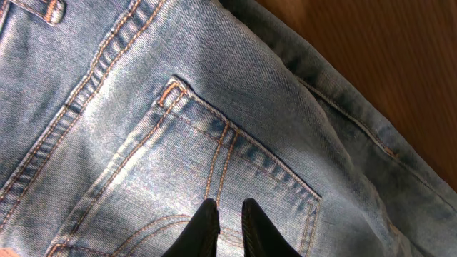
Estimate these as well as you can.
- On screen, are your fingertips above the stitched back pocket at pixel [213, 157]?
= no
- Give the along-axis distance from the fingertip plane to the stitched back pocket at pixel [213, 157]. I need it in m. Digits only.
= 0.026
